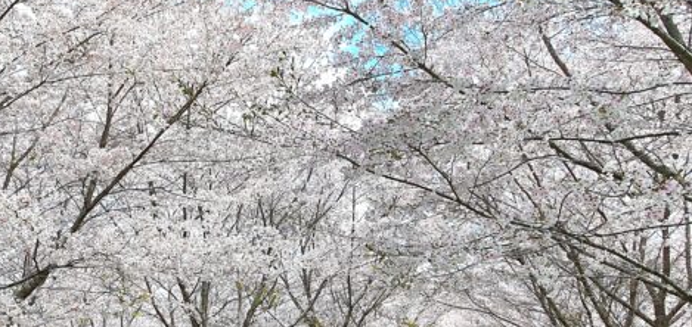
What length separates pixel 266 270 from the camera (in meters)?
11.4

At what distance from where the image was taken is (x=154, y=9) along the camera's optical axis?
7059 millimetres

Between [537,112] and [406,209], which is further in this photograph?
[406,209]

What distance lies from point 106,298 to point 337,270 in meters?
3.78

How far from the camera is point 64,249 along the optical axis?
633 cm

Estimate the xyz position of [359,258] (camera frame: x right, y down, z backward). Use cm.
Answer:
(16, 132, -938)

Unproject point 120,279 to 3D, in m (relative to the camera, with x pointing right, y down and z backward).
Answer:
(-2.73, 1.39, -7.86)

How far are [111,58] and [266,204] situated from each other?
812 cm

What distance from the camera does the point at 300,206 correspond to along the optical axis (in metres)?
14.8

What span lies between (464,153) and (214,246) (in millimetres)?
6115

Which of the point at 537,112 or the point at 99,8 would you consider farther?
the point at 99,8

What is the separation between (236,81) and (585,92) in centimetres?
440

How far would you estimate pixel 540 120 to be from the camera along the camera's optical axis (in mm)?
4342

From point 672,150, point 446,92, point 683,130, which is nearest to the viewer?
point 683,130

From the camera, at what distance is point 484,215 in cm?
527

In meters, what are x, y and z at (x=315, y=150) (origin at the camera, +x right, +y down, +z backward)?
(-0.29, -0.11, -5.81)

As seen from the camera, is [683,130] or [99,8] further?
[99,8]

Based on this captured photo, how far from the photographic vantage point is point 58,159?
8097mm

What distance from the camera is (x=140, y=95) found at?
8.86m

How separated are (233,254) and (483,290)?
4.53 m

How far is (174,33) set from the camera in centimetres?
782

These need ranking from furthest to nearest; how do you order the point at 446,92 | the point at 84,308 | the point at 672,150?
the point at 84,308
the point at 672,150
the point at 446,92

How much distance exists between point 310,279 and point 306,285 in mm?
1215
